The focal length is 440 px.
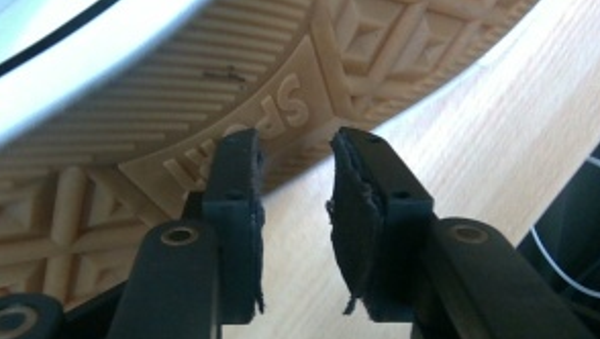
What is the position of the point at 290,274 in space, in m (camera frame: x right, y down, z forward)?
(-0.004, 0.038, 0.162)

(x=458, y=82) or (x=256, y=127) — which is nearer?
(x=256, y=127)

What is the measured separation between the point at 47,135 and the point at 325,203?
0.303 ft

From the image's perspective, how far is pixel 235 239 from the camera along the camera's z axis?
0.081 meters

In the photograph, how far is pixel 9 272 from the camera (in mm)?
95

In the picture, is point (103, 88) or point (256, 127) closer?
point (103, 88)

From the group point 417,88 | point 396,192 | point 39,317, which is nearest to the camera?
point 39,317

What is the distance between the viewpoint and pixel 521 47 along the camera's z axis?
15.3cm

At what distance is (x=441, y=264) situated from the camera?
73mm

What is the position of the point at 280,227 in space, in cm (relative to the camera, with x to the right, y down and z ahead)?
(-0.7, 2.1, 15.6)

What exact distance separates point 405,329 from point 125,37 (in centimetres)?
14.6

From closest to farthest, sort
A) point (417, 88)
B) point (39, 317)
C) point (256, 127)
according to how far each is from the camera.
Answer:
point (39, 317) < point (256, 127) < point (417, 88)

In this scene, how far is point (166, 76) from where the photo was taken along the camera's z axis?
9.3cm

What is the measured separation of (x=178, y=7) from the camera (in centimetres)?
8.8

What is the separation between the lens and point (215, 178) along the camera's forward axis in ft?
0.283

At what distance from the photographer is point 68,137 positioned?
0.291ft

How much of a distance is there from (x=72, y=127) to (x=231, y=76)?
0.036 metres

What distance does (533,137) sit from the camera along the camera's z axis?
0.532 feet

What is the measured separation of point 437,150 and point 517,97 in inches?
1.26

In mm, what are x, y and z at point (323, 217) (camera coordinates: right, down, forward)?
(8, 17, 157)

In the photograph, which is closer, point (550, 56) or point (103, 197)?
point (103, 197)

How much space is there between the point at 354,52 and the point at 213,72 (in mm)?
36

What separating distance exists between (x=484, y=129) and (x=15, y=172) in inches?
5.62
